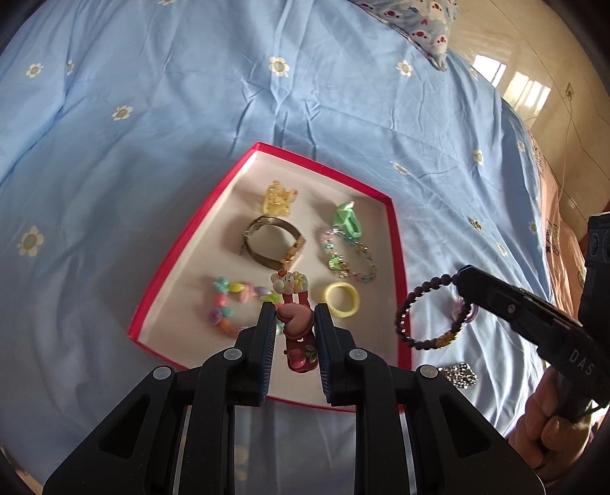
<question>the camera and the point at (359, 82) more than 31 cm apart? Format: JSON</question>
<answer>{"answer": true}</answer>
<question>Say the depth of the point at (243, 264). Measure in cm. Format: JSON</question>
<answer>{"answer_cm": 20.6}</answer>
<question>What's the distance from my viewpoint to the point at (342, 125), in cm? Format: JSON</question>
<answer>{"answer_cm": 43.4}</answer>
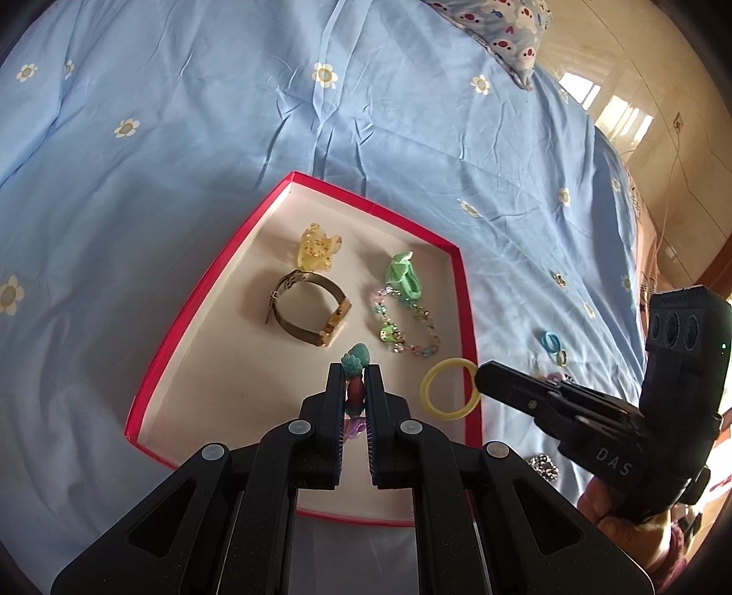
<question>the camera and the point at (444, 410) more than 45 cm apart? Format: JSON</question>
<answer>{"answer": false}</answer>
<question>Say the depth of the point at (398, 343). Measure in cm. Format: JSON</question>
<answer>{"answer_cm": 22.6}</answer>
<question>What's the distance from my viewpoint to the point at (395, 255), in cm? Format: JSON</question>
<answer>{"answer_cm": 27.6}</answer>
